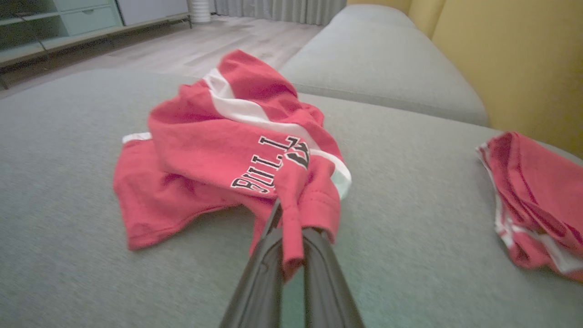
What's the depth to the garment at 213,154? A rough figure will do. Write numbers in words.

One hundred fifty-six millimetres

Is it more than 500 millimetres from the camera to the point at 461,209?

No

Range to the point at 157,226? A rough figure will do. Write numbers in words.

One hundred eighty millimetres

Find the distance between the point at 422,216 and the camera. A rough figure will do. Write numbers in words.

Two hundred five millimetres

Checking: how far is the point at 427,138 from my camera right now? A rough figure will do. Write numbers in words.

Three hundred seven millimetres

Let me know the depth of the point at 181,22. A rough figure will do. Write numbers in words.

Two thousand eight hundred eighteen millimetres

